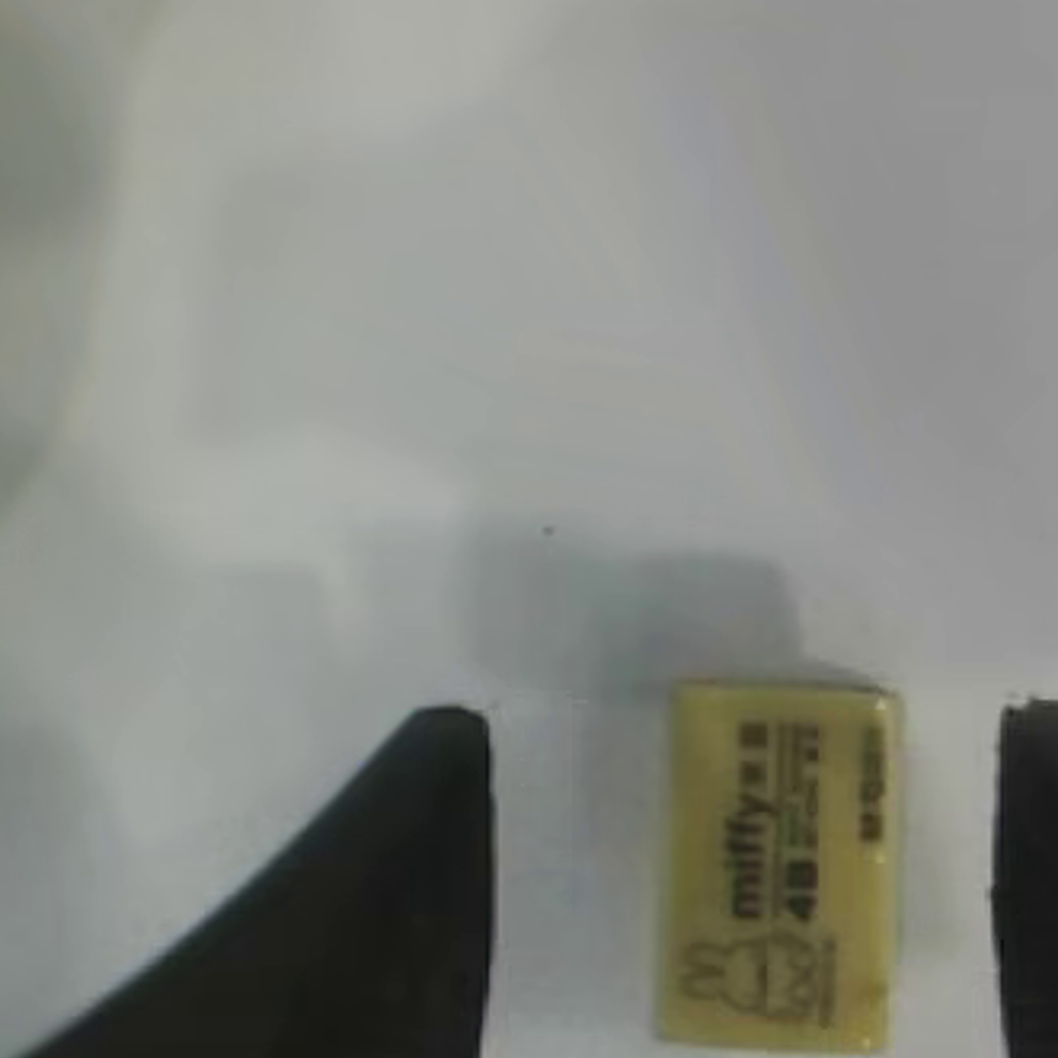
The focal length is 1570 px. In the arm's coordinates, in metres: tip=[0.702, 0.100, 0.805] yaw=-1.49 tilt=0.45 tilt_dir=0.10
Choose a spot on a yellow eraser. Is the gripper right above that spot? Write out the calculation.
Yellow eraser: pixel (787, 902)
Where the gripper would land: (747, 770)
Gap right in the picture: about 0.004 m
Gap up in the picture: about -0.011 m
Picture right, in the arm's axes = (cos(yaw), sin(yaw)) = (cos(-1.49), sin(-1.49)) = (0.081, -0.997)
Picture up, in the arm's axes = (-sin(yaw), cos(yaw)) = (0.997, 0.081)
Move = gap right * picture right + gap up * picture up = 0.004 * (0.081, -0.997) + (-0.011) * (0.997, 0.081) = (-0.011, -0.005) m
New position = tip + move = (0.702, 0.100) + (-0.011, -0.005) = (0.691, 0.095) m
Length of the move = sqrt((-0.011)^2 + (-0.005)^2) = 0.012 m
Lined up (within 0.02 m)? 0.012 < 0.02, so yes
